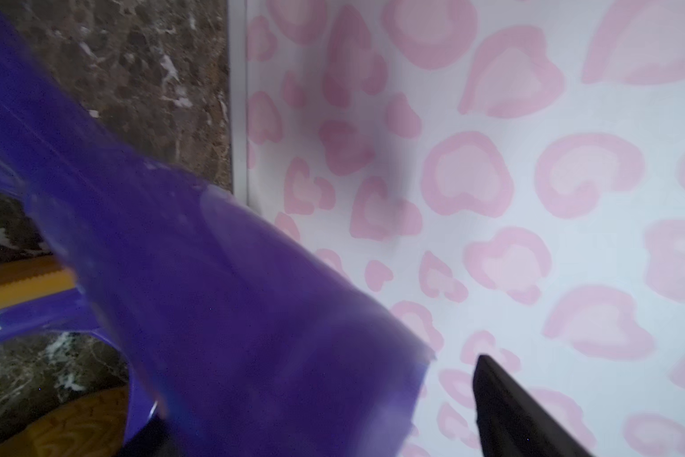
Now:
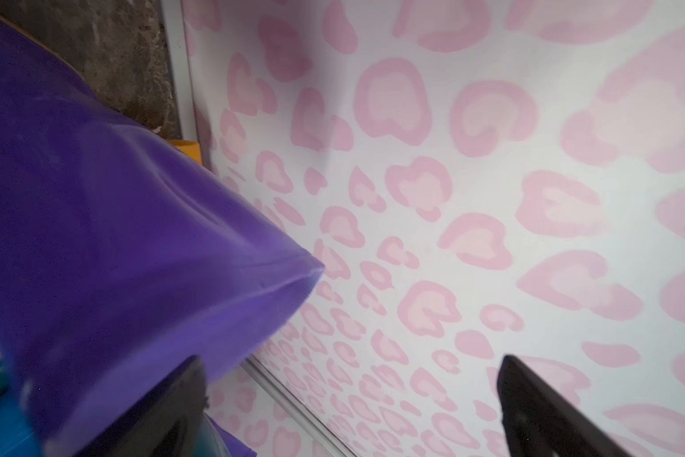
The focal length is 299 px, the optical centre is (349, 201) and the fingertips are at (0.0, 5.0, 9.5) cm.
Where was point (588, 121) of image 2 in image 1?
out of view
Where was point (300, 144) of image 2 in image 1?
[361, 236]
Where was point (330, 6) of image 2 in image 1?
[393, 100]
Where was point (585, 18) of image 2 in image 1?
[672, 57]
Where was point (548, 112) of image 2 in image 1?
[655, 154]
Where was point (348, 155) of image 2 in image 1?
[417, 239]
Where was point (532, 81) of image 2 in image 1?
[626, 127]
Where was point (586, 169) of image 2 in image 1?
out of view
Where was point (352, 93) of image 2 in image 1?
[418, 174]
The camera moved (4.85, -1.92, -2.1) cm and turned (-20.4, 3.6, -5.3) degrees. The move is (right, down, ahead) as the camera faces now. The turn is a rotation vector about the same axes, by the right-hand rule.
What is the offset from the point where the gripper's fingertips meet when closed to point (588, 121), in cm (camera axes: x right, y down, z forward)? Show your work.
Same point in image 1: out of view, so can't triangulate
Estimated depth ≈ 18.6 cm
Right of the camera ≈ 14.9 cm
Down from the camera ≈ -4.7 cm
Offset = (right, down, depth) − fingertips = (14.9, -4.7, 18.6) − (0.0, 5.0, 9.5) = (14.9, -9.7, 9.1) cm
Between the fingers? no
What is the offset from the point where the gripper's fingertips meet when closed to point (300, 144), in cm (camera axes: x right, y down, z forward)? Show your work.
Same point in image 1: (361, 236)
Lens distortion: small
Without the rotation = (361, 236) rotated by (20.4, -3.6, 5.3) degrees = (344, 128)
Disparity in x = 344 − 300 = 44 px
Pixels from centre = 344 − 349 = -5 px
Depth = (focal length × move right − pixels from centre × move ahead) / disparity = (299 × 4.85 − (-5) × (-2.1)) / 44 = (1450.15 − 10.5) / 44 = 1439.65 / 44 = 32.7 cm
Right of the camera ≈ -5.4 cm
Down from the camera ≈ -5.7 cm
Offset = (right, down, depth) − fingertips = (-5.4, -5.7, 32.7) − (0.0, 5.0, 9.5) = (-5.4, -10.7, 23.2) cm
Between the fingers? no
